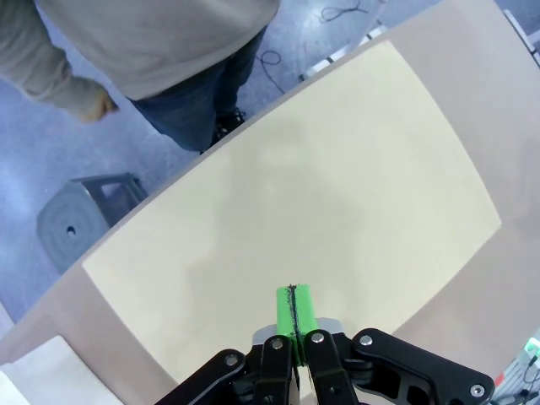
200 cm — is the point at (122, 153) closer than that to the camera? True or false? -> true
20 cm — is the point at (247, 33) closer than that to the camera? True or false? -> false
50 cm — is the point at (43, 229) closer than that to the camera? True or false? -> false
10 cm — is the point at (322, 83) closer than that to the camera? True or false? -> false
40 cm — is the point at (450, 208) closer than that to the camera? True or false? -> true
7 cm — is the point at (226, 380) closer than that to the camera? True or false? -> false
